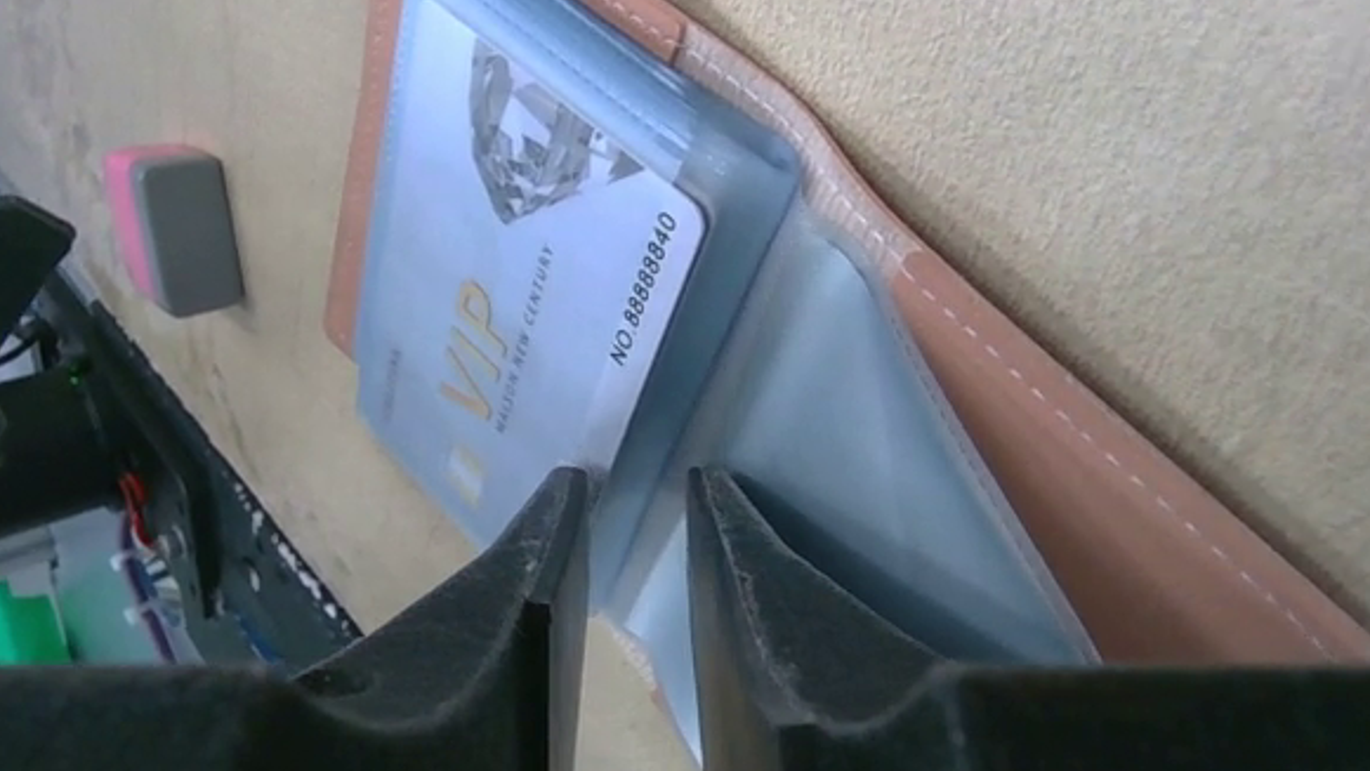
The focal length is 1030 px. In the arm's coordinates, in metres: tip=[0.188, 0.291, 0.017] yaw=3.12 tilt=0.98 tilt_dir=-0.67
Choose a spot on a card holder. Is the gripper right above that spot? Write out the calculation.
Card holder: at (1182, 588)
Going straight down, the gripper lands at: (637, 484)
Error right in the picture ≈ 0.073 m
Error up in the picture ≈ 0.017 m, ignoring height (the point only appears below the landing spot because of the viewpoint)
Picture right, in the arm's axes = (cos(yaw), sin(yaw)) = (cos(3.12), sin(3.12)) = (-1.000, 0.022)
Picture up, in the arm's axes = (-sin(yaw), cos(yaw)) = (-0.022, -1.000)
Move = error right × picture right + error up × picture up = 0.073 × (-1.000, 0.022) + 0.017 × (-0.022, -1.000) = (-0.073, -0.015) m
Target = tip + move = (0.188, 0.291) + (-0.073, -0.015) = (0.115, 0.276) m
Length of the move = √((-0.073)² + (-0.015)²) = 0.075 m
Lined up (within 0.02 m)? 0.075 ≥ 0.02, so no
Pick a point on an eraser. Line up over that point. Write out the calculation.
Eraser: at (168, 180)
Going straight down, the gripper lands at: (637, 484)
Error right in the picture ≈ -0.188 m
Error up in the picture ≈ 0.019 m
Picture right, in the arm's axes = (cos(yaw), sin(yaw)) = (cos(3.12), sin(3.12)) = (-1.000, 0.022)
Picture up, in the arm's axes = (-sin(yaw), cos(yaw)) = (-0.022, -1.000)
Move = error right × picture right + error up × picture up = -0.188 × (-1.000, 0.022) + 0.019 × (-0.022, -1.000) = (0.188, -0.023) m
Target = tip + move = (0.188, 0.291) + (0.188, -0.023) = (0.376, 0.268) m
Length of the move = √(0.188² + (-0.023)²) = 0.189 m
Lined up before moving (within 0.02 m)? 0.189 ≥ 0.02, so no
